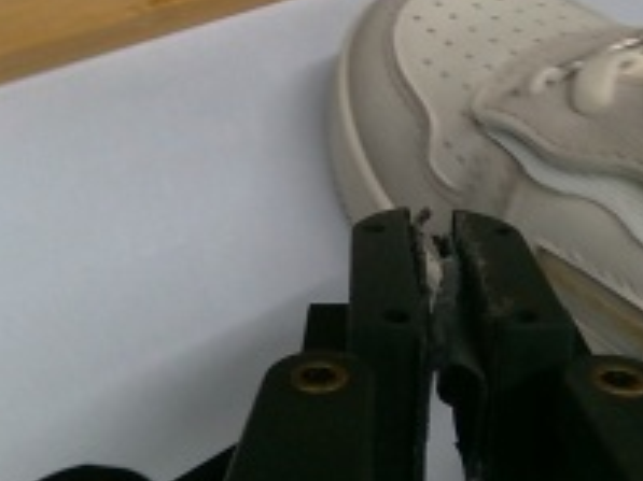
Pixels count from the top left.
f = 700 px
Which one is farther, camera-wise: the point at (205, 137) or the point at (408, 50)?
The point at (205, 137)
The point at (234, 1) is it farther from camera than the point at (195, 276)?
Yes
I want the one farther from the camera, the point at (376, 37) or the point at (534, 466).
The point at (376, 37)
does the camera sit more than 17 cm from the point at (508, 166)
No
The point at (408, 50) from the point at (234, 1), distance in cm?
6.8 cm
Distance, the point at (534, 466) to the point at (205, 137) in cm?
11.8 cm
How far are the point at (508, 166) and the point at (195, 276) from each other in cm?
7.1 cm
